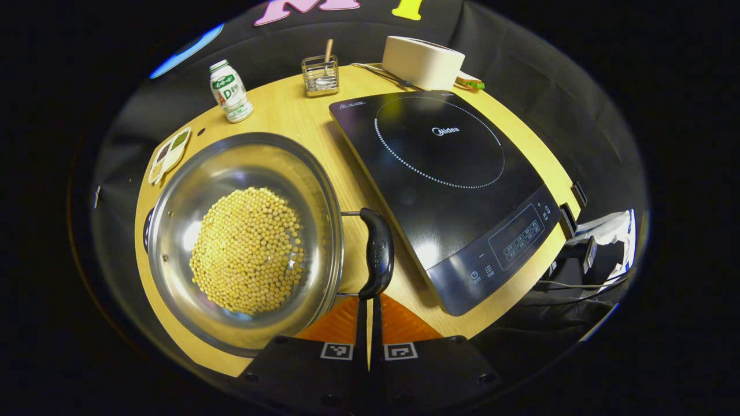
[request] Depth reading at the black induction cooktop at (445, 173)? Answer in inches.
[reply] 7.5 inches
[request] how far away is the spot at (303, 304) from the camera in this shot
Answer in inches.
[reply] 6.4 inches
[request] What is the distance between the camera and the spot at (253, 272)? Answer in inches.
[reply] 7.0 inches
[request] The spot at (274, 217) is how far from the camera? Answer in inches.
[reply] 8.0 inches
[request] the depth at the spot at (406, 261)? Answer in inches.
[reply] 7.9 inches
